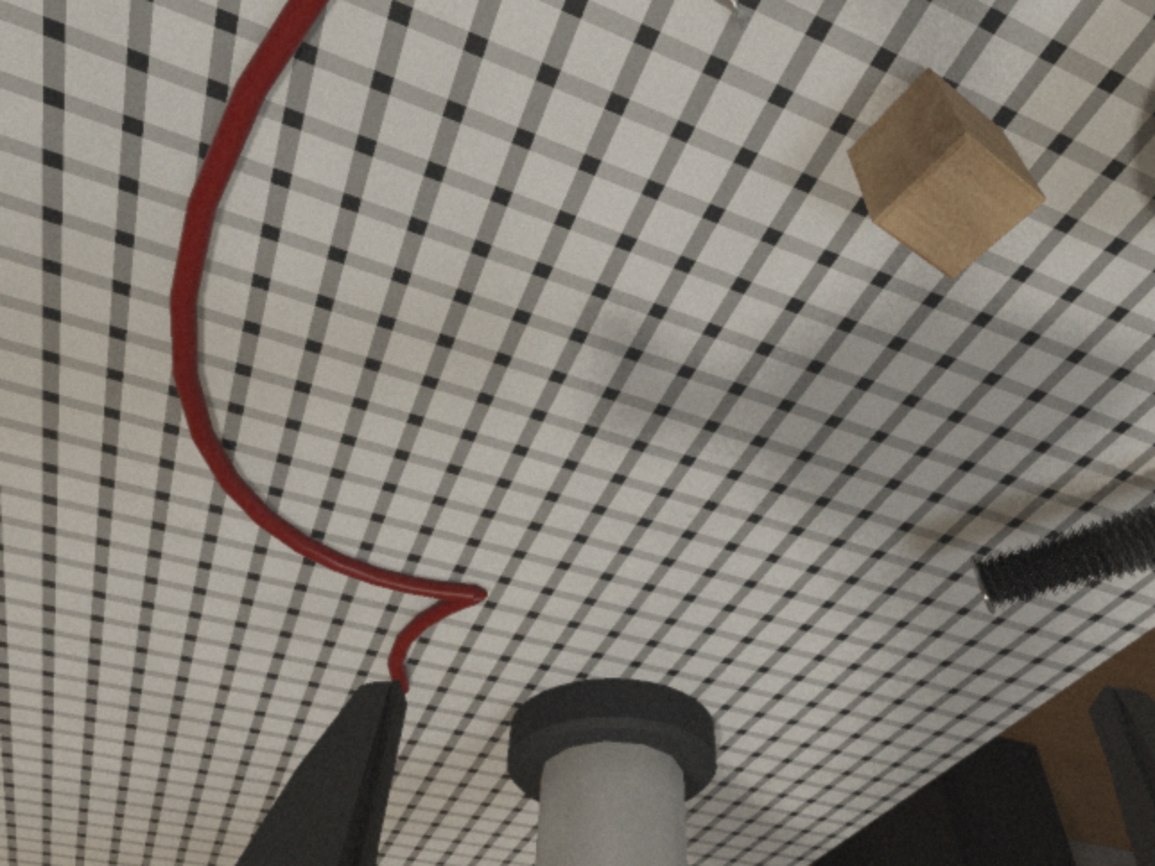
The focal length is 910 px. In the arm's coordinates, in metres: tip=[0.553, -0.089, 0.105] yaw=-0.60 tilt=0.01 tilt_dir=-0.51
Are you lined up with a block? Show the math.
Block: at (942, 176)
Spot straight below the gripper: (697, 180)
Offset right in the picture ≈ 0.047 m
Offset up in the picture ≈ 0.020 m
Picture right, in the arm's axes = (cos(yaw), sin(yaw)) = (cos(-0.60), sin(-0.60)) = (0.825, -0.565)
Picture up, in the arm's axes = (-sin(yaw), cos(yaw)) = (0.565, 0.825)
Move = offset right × picture right + offset up × picture up = 0.047 × (0.825, -0.565) + 0.020 × (0.565, 0.825) = (0.050, -0.010) m
Target = tip + move = (0.553, -0.089) + (0.050, -0.010) = (0.603, -0.099) m
Distance to move = √(0.050² + (-0.010)²) = 0.051 m
Lined up (within 0.02 m)? 0.051 ≥ 0.02, so no
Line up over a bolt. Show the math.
Bolt: at (1150, 535)
Spot straight below the gripper: (697, 180)
Offset right in the picture ≈ 0.138 m
Offset up in the picture ≈ -0.098 m
Picture right, in the arm's axes = (cos(yaw), sin(yaw)) = (cos(-0.60), sin(-0.60)) = (0.825, -0.565)
Picture up, in the arm's axes = (-sin(yaw), cos(yaw)) = (0.565, 0.825)
Move = offset right × picture right + offset up × picture up = 0.138 × (0.825, -0.565) + (-0.098) × (0.565, 0.825) = (0.058, -0.159) m
Target = tip + move = (0.553, -0.089) + (0.058, -0.159) = (0.611, -0.248) m
Distance to move = √(0.058² + (-0.159)²) = 0.169 m
Lined up to begin with (within 0.02 m)? 0.169 ≥ 0.02, so no
